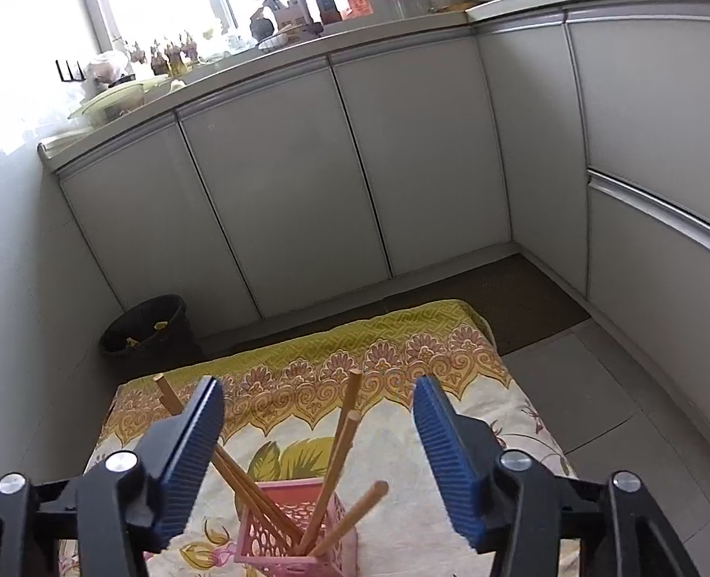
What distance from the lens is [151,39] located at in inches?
47.32

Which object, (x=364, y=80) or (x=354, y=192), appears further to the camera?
(x=354, y=192)

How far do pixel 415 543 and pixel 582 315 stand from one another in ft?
2.77

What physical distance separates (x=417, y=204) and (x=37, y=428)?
3.544 feet

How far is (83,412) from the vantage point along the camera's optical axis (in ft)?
2.42

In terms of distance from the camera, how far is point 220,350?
3.951ft

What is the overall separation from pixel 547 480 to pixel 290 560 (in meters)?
0.24

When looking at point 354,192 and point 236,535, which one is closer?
point 236,535

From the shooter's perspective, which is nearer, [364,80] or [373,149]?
[364,80]

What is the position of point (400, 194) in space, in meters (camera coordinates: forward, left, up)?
(1.058, -0.126, 0.253)

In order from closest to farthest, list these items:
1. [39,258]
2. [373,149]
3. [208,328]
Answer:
[39,258], [373,149], [208,328]

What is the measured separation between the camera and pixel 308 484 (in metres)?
0.30

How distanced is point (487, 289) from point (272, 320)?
64.6 centimetres

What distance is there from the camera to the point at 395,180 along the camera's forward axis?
1.04m

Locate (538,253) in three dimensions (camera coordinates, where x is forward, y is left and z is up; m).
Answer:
(1.046, -0.523, 0.097)

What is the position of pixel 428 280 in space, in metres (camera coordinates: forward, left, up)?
(1.213, -0.224, 0.026)

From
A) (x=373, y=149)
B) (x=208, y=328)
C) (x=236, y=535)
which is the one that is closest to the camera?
(x=236, y=535)

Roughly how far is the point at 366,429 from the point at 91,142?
956 millimetres

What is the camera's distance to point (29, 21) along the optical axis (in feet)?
2.35

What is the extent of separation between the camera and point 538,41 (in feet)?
2.12

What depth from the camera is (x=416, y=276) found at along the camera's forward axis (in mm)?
1197

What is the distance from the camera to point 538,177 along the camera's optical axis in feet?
2.94

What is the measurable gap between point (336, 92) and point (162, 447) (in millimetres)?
975
